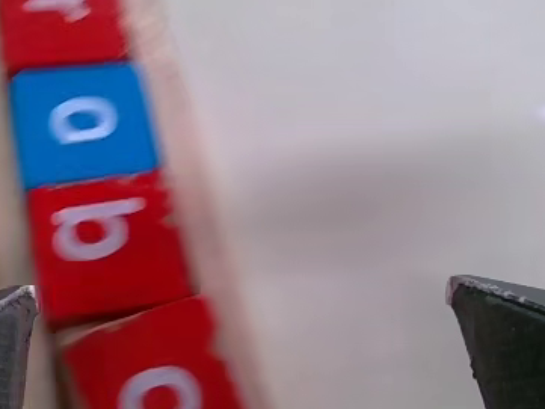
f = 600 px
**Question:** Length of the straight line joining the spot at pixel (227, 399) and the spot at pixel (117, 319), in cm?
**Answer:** about 2.7 centimetres

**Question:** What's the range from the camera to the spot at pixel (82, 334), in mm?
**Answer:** about 111 millimetres

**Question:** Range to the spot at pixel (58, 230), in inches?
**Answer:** about 4.7 inches

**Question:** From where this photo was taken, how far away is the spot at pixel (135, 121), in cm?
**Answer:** about 13.7 centimetres

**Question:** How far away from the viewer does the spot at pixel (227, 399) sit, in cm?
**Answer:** about 10.9 centimetres

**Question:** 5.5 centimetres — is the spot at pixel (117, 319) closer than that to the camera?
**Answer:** no

